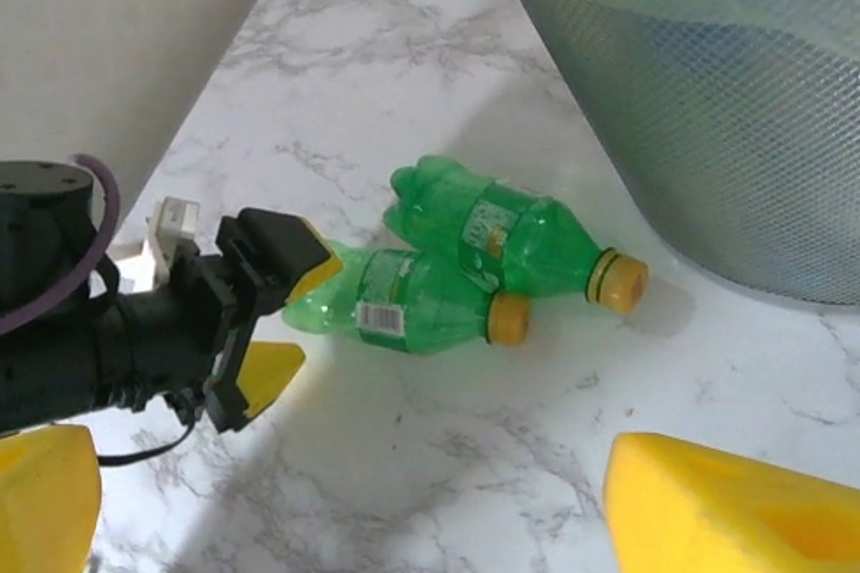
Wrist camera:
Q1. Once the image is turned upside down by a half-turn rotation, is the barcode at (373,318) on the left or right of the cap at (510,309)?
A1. Right

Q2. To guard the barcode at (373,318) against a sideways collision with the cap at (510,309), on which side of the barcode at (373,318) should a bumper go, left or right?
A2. Right

